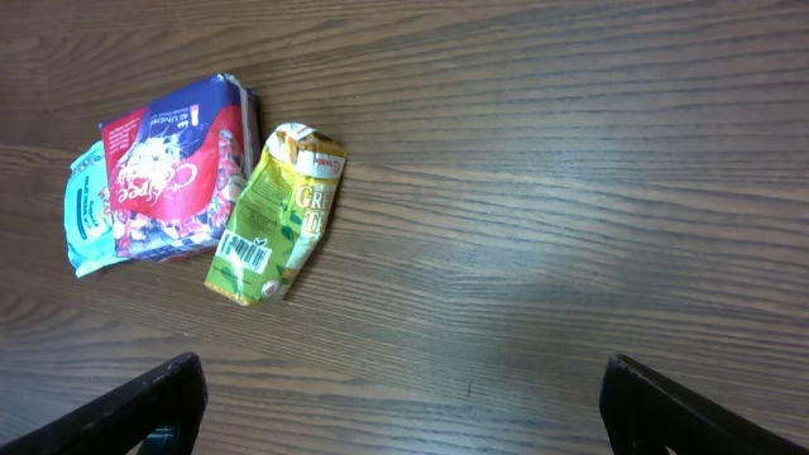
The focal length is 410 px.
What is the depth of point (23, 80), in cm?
45.8
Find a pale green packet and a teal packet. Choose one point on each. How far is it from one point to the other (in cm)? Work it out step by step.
Pale green packet: at (276, 225), depth ≈ 29.7 cm
Teal packet: at (89, 214), depth ≈ 36.1 cm
Offset in the image plane ≈ 18.7 cm
Depth offset = 36.1 - 29.7 = 6.4 cm
Total distance = √(offset in the image plane² + depth offset²) = √(18.7² + 6.4²) = 19.8 cm
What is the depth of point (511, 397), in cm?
27.7
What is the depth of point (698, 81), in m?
0.255
